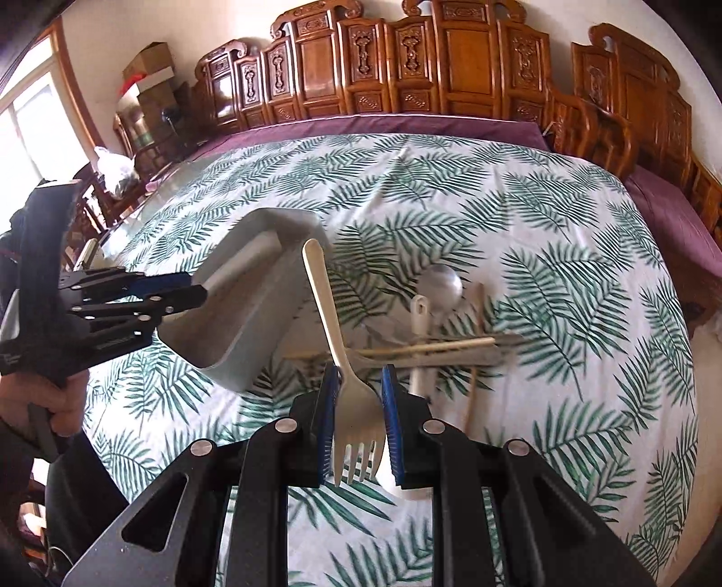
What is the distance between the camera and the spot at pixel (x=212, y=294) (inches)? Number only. 12.1
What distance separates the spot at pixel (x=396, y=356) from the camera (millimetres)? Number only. 236
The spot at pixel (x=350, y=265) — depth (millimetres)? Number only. 314
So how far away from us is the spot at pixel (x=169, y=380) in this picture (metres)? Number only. 0.260
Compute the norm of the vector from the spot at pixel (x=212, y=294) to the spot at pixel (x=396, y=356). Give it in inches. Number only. 9.0
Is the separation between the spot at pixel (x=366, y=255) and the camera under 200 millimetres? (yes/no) no
